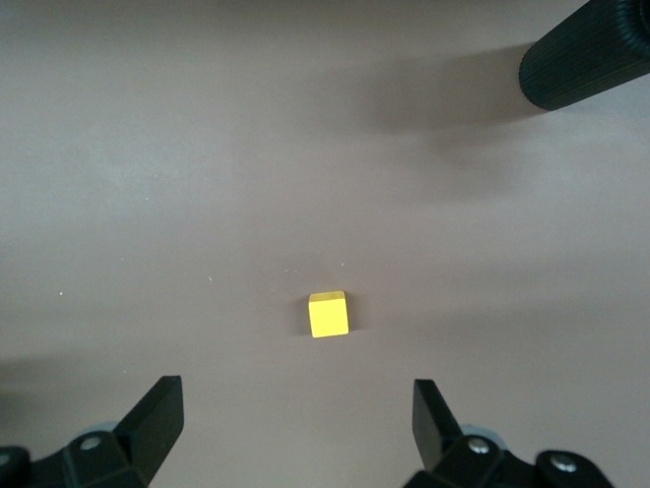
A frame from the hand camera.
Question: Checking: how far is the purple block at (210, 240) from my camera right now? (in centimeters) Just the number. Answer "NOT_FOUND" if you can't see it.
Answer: NOT_FOUND

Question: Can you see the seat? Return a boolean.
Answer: False

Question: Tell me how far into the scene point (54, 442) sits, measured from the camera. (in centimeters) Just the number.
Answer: 59.8

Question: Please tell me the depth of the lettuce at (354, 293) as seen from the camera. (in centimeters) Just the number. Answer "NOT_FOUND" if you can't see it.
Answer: NOT_FOUND

